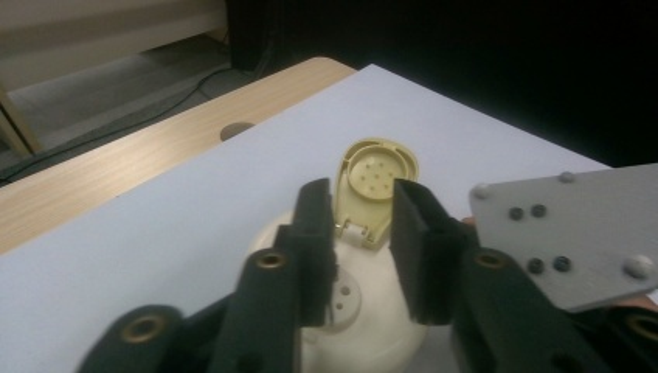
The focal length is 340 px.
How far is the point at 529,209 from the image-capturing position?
10.6 cm

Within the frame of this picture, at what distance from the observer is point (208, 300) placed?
0.777 feet

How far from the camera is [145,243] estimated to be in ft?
0.86

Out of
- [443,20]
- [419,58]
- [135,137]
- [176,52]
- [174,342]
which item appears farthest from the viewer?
[176,52]

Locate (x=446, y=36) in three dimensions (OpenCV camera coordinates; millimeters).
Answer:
(204, -262, 585)

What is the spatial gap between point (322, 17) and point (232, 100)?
0.56 meters

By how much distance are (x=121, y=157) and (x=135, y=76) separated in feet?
4.66

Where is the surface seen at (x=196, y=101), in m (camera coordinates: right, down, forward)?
(-0.570, -0.365, 1.442)

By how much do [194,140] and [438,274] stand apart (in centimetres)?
37.0

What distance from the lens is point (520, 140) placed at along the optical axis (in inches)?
17.10

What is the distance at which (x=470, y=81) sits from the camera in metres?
0.59

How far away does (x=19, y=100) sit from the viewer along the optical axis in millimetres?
1310

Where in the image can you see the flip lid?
[376, 190]

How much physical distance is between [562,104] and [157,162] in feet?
1.92

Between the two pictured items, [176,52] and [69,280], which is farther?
[176,52]

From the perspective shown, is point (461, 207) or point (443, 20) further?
point (443, 20)

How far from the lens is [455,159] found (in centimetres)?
38.9

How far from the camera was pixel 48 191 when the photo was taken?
0.31 m
